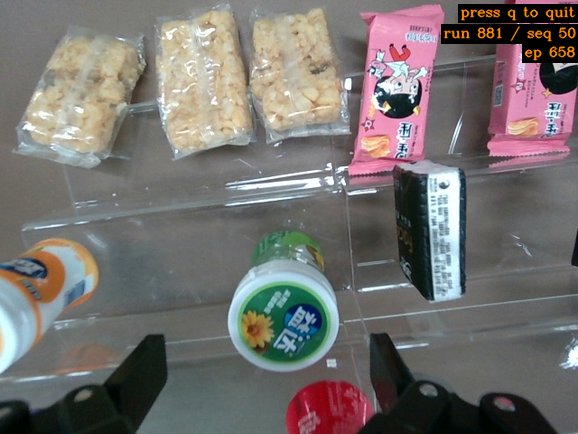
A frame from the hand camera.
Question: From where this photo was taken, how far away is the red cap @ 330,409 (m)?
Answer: about 0.179 meters

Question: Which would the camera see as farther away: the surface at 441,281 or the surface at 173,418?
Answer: the surface at 173,418

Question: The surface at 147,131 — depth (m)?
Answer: about 0.312 meters

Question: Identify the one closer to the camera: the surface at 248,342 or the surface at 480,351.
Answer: the surface at 248,342

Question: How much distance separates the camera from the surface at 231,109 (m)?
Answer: about 0.261 meters

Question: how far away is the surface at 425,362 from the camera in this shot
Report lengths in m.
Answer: about 0.347 meters

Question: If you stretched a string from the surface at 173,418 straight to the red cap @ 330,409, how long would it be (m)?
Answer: about 0.209 meters

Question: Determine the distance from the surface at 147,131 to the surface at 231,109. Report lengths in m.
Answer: about 0.099 meters

